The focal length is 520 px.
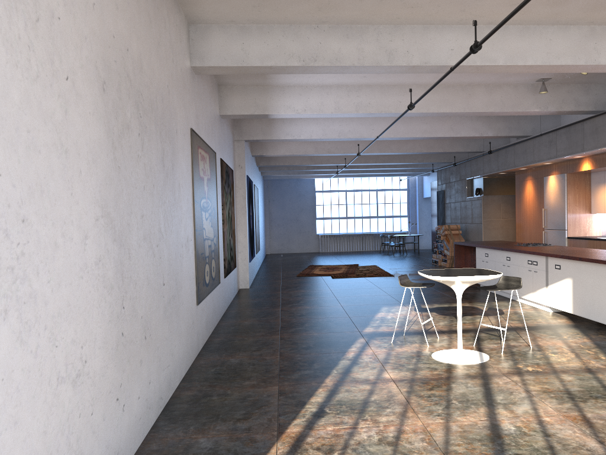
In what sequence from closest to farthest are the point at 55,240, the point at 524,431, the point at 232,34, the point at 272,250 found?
1. the point at 55,240
2. the point at 524,431
3. the point at 232,34
4. the point at 272,250

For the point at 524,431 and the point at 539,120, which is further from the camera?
the point at 539,120

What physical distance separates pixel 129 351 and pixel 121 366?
0.64 ft

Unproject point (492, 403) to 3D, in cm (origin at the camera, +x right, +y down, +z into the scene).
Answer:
(140, 137, 438)

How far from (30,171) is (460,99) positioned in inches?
337

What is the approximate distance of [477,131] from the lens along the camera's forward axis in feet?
41.3

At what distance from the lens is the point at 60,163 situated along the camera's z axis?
252 centimetres

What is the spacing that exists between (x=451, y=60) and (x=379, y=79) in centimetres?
262

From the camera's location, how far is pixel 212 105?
27.1 feet

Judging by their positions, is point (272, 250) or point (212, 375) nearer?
point (212, 375)

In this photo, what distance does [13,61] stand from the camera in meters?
2.10

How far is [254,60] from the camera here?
641 centimetres

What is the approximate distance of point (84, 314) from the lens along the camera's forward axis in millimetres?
2767

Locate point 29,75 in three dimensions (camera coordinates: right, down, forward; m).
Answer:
(-1.26, -0.70, 2.24)

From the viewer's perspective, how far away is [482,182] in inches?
605

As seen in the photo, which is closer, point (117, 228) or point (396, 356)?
point (117, 228)

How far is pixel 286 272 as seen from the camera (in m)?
15.8

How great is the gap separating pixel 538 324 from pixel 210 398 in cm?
488

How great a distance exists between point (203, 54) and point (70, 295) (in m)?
4.53

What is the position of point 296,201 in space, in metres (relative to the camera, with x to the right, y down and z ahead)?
(-1.38, -1.80, 25.35)

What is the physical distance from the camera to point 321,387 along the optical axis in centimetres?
490

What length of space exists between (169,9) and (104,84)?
2.41 m

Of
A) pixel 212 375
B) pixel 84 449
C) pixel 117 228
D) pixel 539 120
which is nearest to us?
pixel 84 449
